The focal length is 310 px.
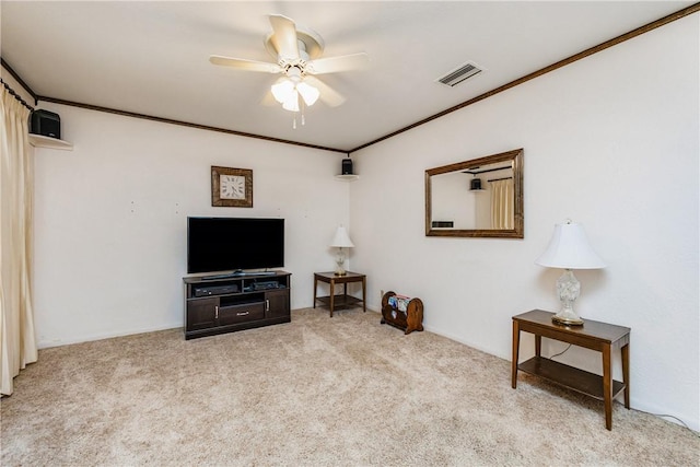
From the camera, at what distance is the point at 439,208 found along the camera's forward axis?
356 cm

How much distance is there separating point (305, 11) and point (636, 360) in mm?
3108

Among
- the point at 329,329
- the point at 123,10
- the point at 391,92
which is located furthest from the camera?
the point at 329,329

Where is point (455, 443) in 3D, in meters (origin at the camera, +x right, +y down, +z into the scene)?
(0.60, 1.19, 1.76)

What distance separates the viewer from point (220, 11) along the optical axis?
1.89 meters

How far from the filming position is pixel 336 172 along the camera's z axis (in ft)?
16.6

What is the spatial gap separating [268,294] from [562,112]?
351 centimetres

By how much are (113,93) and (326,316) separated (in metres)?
3.43

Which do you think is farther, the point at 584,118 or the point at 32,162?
the point at 32,162

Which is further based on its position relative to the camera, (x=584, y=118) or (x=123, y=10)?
(x=584, y=118)

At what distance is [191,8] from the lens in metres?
1.87

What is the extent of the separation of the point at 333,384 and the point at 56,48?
10.7 ft

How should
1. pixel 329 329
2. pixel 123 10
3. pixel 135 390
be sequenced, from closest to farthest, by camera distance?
pixel 123 10 → pixel 135 390 → pixel 329 329

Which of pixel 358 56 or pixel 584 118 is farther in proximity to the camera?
pixel 584 118

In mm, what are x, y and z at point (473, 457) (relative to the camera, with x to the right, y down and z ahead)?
(652, 1188, 1647)

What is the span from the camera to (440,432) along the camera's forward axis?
185 centimetres

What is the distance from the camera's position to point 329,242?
4.99 metres

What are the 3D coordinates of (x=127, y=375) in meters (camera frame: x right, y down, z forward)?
(-1.83, 1.17, 2.55)

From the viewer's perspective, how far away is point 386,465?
1.59m

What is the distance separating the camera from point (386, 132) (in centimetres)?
421

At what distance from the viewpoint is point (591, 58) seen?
2.29m

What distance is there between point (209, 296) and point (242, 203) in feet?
4.35

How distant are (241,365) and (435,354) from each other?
180 cm
